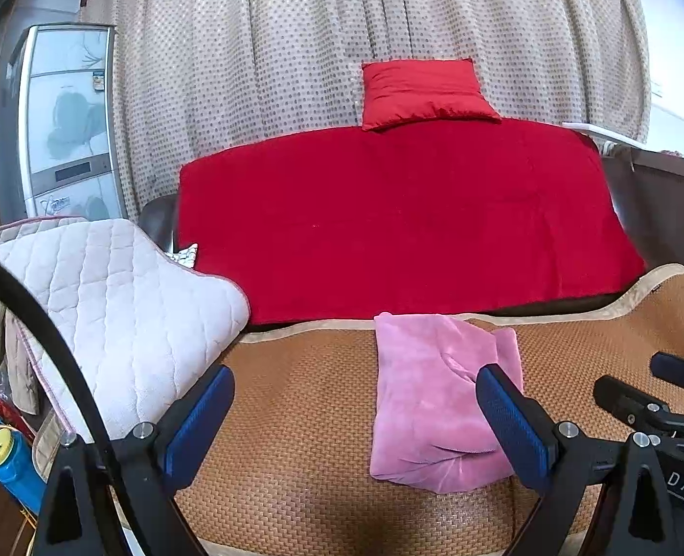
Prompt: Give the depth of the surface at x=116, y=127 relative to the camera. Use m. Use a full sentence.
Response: The surface at x=116, y=127 has a depth from the camera of 0.909 m.

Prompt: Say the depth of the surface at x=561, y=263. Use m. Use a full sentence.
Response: The image puts the surface at x=561, y=263 at a depth of 0.602 m.

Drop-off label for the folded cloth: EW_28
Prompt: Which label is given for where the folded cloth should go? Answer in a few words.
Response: EW_28

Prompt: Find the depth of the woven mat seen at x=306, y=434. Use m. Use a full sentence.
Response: The woven mat seen at x=306, y=434 sits 0.396 m from the camera.

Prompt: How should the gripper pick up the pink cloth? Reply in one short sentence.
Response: Pinch a fold of the soft fabric and lift it slowly so it doesn't drag.

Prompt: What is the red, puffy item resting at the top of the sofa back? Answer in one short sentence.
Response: It is a red pillow.

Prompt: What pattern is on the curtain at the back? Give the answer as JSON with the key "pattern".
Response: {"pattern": "small repeated dots"}

